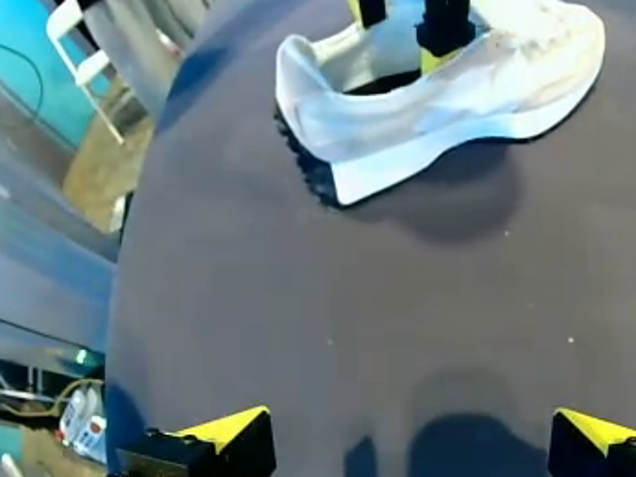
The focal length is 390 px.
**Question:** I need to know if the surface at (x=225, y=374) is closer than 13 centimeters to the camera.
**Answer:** nope

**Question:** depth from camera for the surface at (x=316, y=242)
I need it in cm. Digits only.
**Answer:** 29.4

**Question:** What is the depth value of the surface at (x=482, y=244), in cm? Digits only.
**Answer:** 24.7

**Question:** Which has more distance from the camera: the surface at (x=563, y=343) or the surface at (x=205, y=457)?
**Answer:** surface at (x=563, y=343)

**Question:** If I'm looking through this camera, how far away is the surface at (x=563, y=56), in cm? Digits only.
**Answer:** 22.2

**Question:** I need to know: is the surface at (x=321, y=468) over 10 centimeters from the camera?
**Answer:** yep

